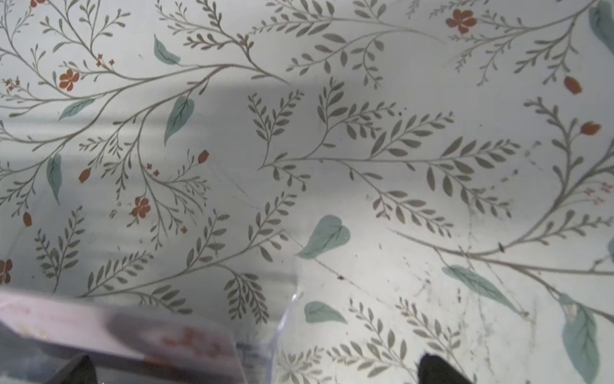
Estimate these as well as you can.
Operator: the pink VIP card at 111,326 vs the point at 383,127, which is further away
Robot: The point at 383,127.
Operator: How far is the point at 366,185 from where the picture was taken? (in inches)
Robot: 7.7 in.
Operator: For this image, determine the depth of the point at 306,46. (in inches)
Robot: 8.2 in.
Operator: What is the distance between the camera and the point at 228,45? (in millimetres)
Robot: 210 mm.
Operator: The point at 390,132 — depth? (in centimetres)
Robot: 19.9 cm.
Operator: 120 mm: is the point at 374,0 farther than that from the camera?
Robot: Yes.
